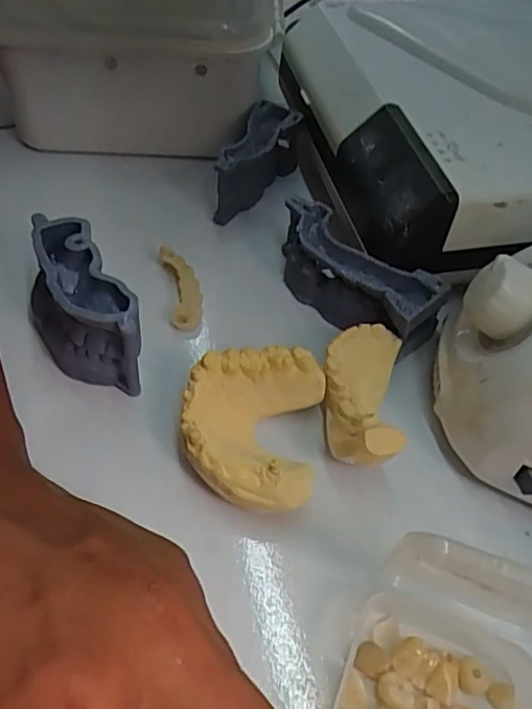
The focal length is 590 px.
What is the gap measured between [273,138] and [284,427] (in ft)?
0.520

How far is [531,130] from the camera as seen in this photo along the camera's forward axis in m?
0.267

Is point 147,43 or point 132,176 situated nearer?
point 147,43

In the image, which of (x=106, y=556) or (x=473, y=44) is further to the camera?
(x=473, y=44)

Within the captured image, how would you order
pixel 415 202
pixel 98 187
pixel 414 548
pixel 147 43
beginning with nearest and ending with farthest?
pixel 414 548
pixel 415 202
pixel 147 43
pixel 98 187

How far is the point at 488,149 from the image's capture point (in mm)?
257

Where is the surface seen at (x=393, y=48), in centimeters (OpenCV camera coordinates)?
(6.4, -15.3, 29.3)

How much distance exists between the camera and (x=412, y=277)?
0.831ft

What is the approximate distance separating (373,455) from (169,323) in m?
0.114

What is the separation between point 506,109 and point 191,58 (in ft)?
0.498

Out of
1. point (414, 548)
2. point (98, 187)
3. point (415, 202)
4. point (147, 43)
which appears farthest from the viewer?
point (98, 187)

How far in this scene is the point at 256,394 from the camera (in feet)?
0.776

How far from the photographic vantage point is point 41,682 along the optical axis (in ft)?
0.402

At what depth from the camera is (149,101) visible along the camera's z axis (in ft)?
1.029

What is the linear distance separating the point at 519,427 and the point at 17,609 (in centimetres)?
16.2

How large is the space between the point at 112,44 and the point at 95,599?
25.1cm

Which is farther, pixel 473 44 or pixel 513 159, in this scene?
pixel 473 44

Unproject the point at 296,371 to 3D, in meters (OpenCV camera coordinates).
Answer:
(0.012, 0.007, 0.235)

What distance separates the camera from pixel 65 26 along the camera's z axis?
0.278 m

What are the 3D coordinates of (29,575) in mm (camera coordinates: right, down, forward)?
(-56, 52, 141)

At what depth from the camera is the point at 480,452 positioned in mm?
217

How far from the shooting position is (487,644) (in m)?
0.186

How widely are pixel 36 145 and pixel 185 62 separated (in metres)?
0.103
